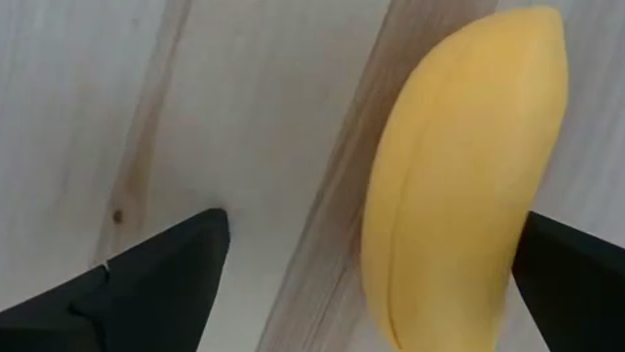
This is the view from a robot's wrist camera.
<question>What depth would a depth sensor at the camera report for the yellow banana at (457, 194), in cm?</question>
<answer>8.4 cm from the camera.</answer>
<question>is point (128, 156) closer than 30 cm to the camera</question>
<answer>Yes.</answer>
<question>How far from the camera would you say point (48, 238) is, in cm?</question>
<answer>Looks like 10.8 cm.</answer>
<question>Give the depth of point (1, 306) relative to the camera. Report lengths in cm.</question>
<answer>It's 11.2 cm away.</answer>
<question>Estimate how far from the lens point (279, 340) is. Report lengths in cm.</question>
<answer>That's 12.8 cm.</answer>
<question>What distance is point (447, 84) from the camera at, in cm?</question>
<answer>8.4 cm, roughly.</answer>
